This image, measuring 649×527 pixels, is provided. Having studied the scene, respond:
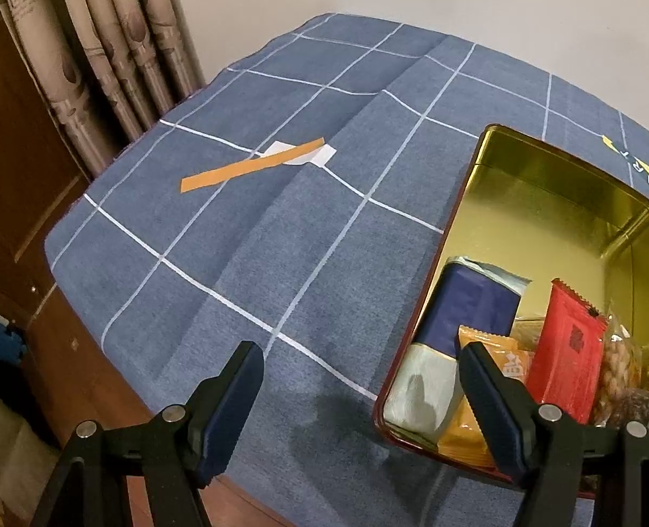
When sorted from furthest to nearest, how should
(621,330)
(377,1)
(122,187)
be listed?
(377,1) > (122,187) > (621,330)

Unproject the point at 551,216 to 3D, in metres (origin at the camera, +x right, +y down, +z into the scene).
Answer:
(0.189, -0.040, 0.228)

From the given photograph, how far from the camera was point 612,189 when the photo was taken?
19.1 centimetres

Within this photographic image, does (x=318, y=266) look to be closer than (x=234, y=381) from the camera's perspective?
No

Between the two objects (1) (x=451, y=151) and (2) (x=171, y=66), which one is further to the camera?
(2) (x=171, y=66)

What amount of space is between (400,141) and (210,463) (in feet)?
0.931

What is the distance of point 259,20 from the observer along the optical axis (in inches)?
22.69

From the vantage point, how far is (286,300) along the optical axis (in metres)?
0.207

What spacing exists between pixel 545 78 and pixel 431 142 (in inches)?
10.75

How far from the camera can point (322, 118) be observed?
30.9cm

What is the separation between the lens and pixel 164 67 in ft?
2.449

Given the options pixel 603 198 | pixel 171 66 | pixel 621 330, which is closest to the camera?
pixel 621 330

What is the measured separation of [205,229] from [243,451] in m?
0.168

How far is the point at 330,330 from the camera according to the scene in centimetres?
19.9

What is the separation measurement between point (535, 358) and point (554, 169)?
6.80 inches

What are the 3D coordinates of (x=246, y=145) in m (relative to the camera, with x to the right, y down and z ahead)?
(-0.077, -0.113, 0.299)

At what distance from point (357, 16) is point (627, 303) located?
0.579 m

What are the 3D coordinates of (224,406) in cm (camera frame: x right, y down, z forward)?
(-2.7, 3.8, 7.9)

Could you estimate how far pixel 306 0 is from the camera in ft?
1.590

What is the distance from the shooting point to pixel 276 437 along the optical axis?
172 millimetres

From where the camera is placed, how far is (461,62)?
1.183 feet

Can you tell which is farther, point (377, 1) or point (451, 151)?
point (377, 1)

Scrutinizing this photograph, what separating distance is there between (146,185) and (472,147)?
1.047 ft
